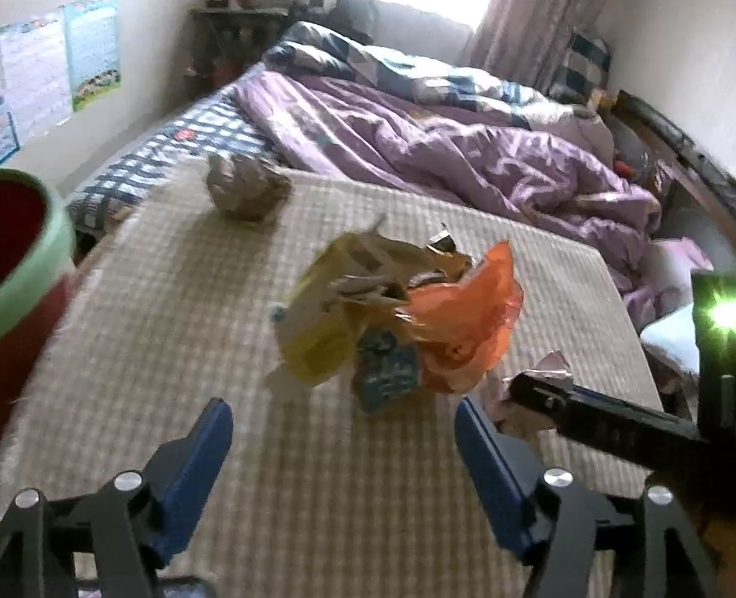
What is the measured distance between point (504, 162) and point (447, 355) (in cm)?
104.3

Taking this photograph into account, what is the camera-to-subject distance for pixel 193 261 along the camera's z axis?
0.277 m

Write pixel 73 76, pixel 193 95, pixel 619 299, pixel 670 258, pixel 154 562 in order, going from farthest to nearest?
pixel 193 95, pixel 73 76, pixel 670 258, pixel 619 299, pixel 154 562

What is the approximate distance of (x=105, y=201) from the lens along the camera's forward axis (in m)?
0.746

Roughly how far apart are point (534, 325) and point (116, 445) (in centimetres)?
33.1

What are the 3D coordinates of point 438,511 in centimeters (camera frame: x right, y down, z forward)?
(4.3, 12.3, 19.5)

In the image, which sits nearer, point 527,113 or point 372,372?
point 372,372

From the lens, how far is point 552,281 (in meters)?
0.369

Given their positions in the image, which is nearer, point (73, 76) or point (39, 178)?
point (39, 178)

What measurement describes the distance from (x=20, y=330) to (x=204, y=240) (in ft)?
0.551

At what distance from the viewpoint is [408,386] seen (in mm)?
207

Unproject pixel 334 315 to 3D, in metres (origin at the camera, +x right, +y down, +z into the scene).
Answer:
(-0.019, 0.009, 0.212)

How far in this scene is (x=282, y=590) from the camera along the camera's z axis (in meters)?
0.147

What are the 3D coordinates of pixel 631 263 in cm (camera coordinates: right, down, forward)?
(78.3, -10.7, 93.5)

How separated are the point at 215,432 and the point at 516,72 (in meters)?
2.939

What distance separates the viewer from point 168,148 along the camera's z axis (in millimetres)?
953

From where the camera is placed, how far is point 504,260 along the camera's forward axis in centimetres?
20.0

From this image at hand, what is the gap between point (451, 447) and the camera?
0.738 feet

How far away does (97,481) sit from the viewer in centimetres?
15.3

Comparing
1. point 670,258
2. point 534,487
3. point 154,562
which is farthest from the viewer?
point 670,258

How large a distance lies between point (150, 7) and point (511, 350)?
2454 millimetres

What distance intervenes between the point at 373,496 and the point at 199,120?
4.268ft

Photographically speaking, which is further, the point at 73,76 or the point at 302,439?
the point at 73,76
